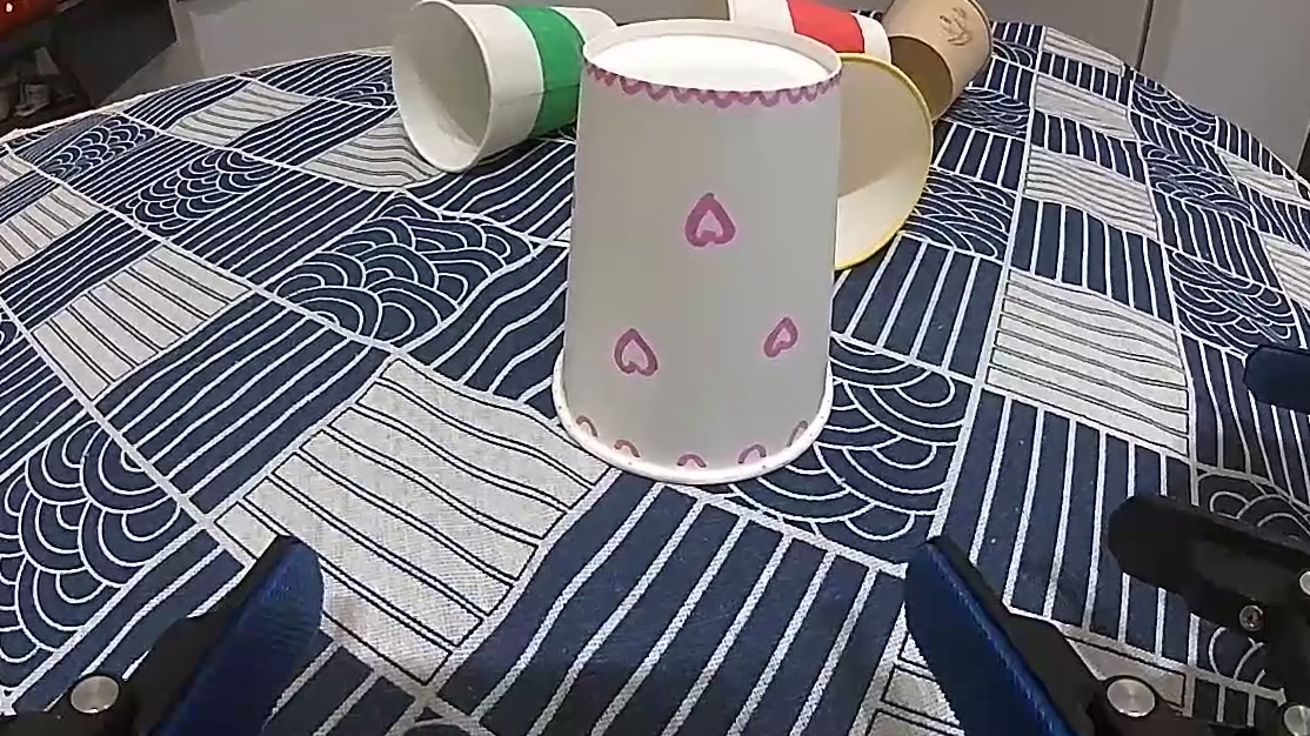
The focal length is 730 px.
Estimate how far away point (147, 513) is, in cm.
15.4
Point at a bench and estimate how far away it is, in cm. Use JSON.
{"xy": [164, 327], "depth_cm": 21.5}
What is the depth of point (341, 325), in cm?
21.4
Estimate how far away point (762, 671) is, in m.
0.13
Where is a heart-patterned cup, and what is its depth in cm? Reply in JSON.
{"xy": [700, 251], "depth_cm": 13.5}
